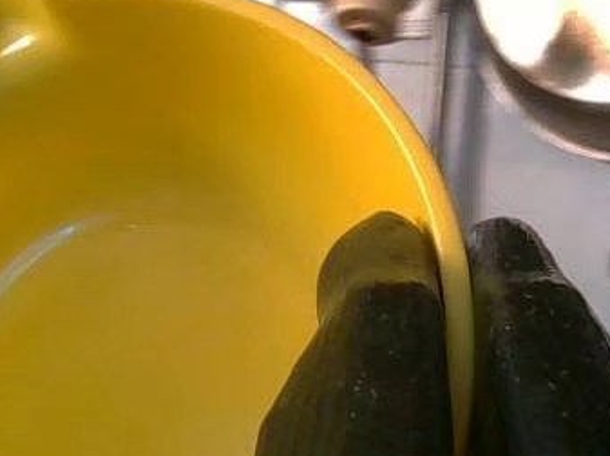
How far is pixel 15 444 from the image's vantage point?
144 mm

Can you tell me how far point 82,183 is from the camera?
14.4 cm

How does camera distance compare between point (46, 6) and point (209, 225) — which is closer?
point (46, 6)

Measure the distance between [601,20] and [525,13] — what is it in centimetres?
5.3

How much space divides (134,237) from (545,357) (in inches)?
3.87

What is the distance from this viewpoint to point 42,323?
0.148m

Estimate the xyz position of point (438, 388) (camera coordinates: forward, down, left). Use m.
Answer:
(0.062, 0.014, -0.012)

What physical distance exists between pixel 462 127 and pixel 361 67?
0.494 meters

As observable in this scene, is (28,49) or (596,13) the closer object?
(28,49)

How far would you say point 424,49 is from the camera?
0.573 metres

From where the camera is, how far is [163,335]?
13.9 centimetres

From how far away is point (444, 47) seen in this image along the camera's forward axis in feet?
1.835

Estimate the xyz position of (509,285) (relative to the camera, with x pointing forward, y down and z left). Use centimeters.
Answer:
(7.2, 0.6, -2.1)

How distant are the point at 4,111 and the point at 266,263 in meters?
0.055

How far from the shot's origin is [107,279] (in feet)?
0.478

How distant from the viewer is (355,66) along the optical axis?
9.4 centimetres

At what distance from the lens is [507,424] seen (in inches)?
2.39

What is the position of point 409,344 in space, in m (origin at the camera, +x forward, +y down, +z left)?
(0.065, 0.010, -0.010)

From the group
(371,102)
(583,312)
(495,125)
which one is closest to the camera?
(583,312)

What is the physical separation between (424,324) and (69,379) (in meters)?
0.097

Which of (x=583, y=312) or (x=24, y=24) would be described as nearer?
(x=583, y=312)

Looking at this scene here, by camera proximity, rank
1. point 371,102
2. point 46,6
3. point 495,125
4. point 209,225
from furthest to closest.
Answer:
point 495,125 > point 209,225 > point 46,6 > point 371,102

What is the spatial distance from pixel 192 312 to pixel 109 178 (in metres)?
0.030
